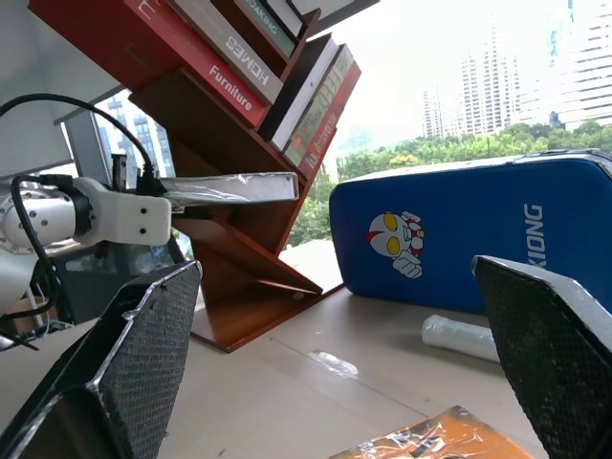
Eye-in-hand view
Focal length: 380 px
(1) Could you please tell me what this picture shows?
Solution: It shows a robot gripper's view of a pale tabletop with a slanted wooden bookshelf, a blue case with a cartoon figure on it, and another robot arm on the left, all in front of a large window.
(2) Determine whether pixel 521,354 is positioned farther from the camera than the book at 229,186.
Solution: No.
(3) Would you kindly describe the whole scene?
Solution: Two dark, textured gripper fingers frame a light-coloured table, where a reddish-brown zigzag bookshelf holds several books and a blue case with a cartoon character stands to the right. A white robot arm on the left is by a flat, shiny, plastic-wrapped item, while a white cylindrical item and part of an orange illustrated item lie on the table. Through the window behind, there are green trees and tall city buildings under a bright sky.
